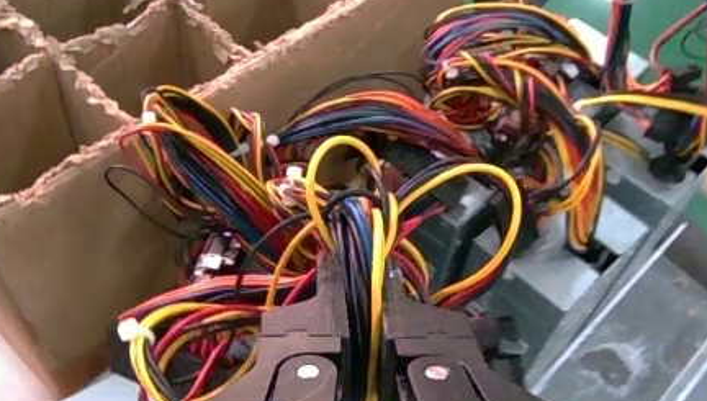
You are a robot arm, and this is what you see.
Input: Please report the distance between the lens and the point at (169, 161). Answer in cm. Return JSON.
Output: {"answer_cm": 31.6}
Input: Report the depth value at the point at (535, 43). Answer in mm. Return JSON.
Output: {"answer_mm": 435}
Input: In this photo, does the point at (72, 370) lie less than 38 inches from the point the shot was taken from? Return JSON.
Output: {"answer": true}
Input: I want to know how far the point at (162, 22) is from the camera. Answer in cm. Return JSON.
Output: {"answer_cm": 45.2}
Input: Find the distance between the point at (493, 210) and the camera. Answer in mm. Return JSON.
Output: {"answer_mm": 406}
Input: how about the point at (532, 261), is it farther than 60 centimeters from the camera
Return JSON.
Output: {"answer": false}
